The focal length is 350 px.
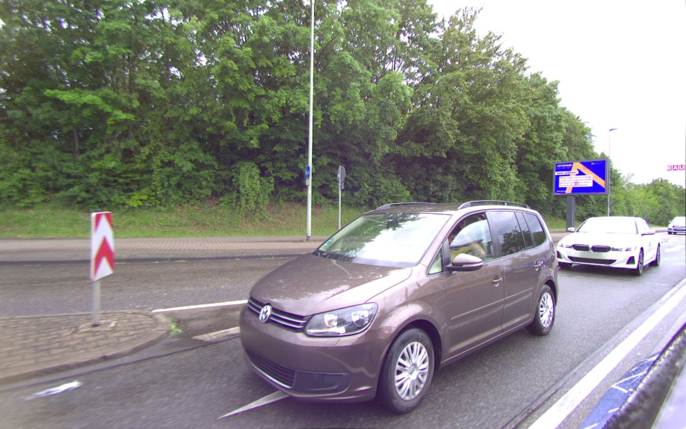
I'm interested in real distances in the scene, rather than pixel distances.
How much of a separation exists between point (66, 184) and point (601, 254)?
2055 cm

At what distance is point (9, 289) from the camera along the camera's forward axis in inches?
252

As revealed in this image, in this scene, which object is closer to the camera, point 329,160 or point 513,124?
point 329,160

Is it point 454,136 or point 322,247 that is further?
point 454,136

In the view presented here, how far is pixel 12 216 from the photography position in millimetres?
15385

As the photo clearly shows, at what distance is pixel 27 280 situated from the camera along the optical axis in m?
7.20

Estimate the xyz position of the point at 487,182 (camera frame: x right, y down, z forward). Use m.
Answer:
(11.07, -2.01, 26.41)

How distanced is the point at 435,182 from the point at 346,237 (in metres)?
22.2

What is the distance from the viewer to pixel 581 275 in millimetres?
8763

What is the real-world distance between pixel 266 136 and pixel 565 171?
25480mm

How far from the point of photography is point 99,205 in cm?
1679

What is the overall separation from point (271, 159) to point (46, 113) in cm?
1054

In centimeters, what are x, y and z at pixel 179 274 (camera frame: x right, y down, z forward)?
(-365, 140, 814)

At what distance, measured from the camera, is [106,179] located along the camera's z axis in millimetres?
16460

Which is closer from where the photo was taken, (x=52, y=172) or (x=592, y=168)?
(x=52, y=172)

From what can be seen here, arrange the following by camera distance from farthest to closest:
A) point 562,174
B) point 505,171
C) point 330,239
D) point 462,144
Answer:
point 562,174, point 505,171, point 462,144, point 330,239

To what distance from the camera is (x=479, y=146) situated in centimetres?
2360

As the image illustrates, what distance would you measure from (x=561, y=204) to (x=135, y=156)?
43.3 metres

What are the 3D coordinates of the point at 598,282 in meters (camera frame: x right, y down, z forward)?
(5.62, 1.49, 7.65)

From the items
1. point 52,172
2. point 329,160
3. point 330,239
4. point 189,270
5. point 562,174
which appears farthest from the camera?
point 562,174

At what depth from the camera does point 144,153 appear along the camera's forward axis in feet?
53.1

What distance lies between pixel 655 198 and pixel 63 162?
286ft

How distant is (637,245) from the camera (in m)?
8.60
